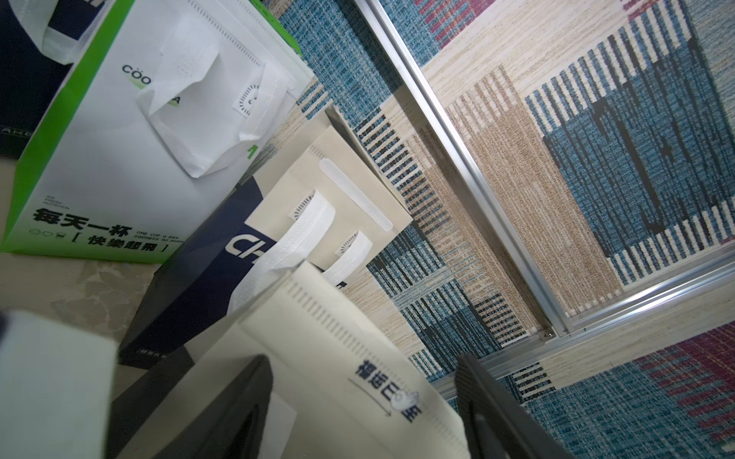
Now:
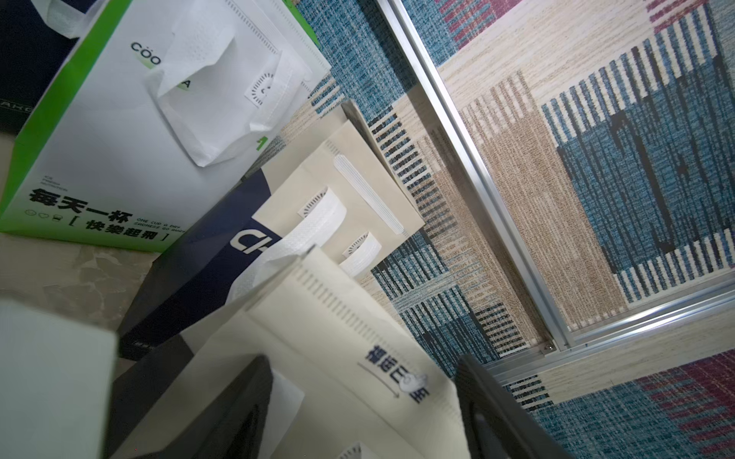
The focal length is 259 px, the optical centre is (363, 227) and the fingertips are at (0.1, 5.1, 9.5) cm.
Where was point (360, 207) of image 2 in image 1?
[349, 207]
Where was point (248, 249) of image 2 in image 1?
[243, 253]
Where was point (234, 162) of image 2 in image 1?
[227, 172]
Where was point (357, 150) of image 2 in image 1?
[341, 153]
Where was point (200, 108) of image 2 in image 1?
[191, 122]
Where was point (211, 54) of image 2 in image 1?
[198, 71]
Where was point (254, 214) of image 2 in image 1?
[246, 220]
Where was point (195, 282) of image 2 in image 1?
[194, 289]
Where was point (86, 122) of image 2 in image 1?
[83, 143]
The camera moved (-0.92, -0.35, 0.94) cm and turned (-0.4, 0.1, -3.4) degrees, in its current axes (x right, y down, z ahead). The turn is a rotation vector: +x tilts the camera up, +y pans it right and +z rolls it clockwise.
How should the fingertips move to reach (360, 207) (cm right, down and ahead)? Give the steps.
In image 1: (349, 207)
Lens distortion: small, but non-square pixels can throw off triangulation
Depth by eye ≈ 20.7 cm
Right of the camera = (x − centre x) × depth / focal length = (360 − 363) × 20.7 / 259 = -0.2 cm
Down from the camera = (y − centre y) × depth / focal length = (207 − 227) × 20.7 / 259 = -1.6 cm
From the fingertips = (right, down, depth) − fingertips = (-0.2, -1.6, 20.7) − (0.1, 5.1, 9.5) = (-0.3, -6.7, 11.2) cm
Between the fingers? no
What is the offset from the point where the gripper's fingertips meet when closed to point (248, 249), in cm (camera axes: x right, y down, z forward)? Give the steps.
In image 1: (243, 253)
Lens distortion: small
With the camera's turn undone = (243, 253) rotated by (0.4, -0.1, 3.4) degrees = (241, 244)
Disparity in x = 241 − 248 = -7 px, too small to triangulate
Depth by eye ≈ 19.1 cm
Right of the camera = (x − centre x) × depth / focal length = (248 − 363) × 19.1 / 259 = -8.5 cm
Down from the camera = (y − centre y) × depth / focal length = (249 − 227) × 19.1 / 259 = 1.6 cm
From the fingertips = (right, down, depth) − fingertips = (-8.5, 1.6, 19.1) − (0.1, 5.1, 9.5) = (-8.6, -3.5, 9.6) cm
Between the fingers? no
